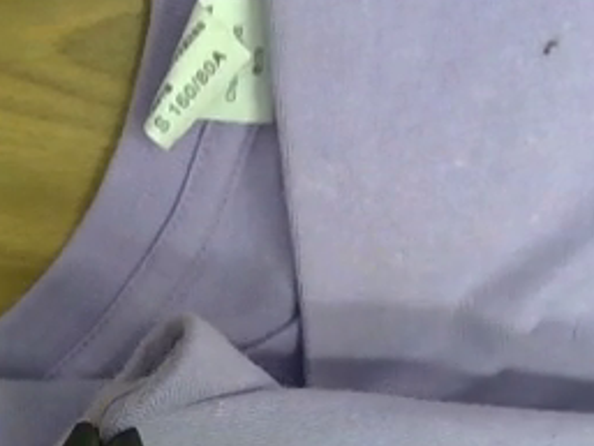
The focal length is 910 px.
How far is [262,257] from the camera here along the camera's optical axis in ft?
0.64

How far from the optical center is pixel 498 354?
219 mm

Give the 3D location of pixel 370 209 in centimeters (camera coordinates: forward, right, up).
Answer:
(19.7, 1.5, 0.2)

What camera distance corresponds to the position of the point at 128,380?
0.609 feet

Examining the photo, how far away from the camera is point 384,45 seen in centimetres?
19.0

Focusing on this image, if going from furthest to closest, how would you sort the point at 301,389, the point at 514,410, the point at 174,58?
the point at 514,410
the point at 301,389
the point at 174,58

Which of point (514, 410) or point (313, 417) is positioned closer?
point (313, 417)

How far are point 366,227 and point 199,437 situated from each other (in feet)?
0.18

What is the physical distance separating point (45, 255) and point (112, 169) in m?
0.02

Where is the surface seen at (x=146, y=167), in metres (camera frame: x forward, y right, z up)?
(0.183, -0.030, 0.011)

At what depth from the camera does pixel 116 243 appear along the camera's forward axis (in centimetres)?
18.4

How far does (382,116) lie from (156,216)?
50 millimetres

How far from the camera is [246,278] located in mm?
194

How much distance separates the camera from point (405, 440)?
202 millimetres

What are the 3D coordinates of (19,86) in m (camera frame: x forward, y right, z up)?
(0.171, -0.053, 0.026)

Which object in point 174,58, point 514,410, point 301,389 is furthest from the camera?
point 514,410

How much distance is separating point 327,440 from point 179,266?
4.9cm

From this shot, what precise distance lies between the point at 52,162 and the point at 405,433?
0.10 metres

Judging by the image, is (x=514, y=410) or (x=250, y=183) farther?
(x=514, y=410)

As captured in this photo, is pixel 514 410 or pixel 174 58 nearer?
pixel 174 58

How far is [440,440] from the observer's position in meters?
0.20

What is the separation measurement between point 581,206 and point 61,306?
11.8 centimetres

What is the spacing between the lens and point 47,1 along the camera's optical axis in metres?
0.17
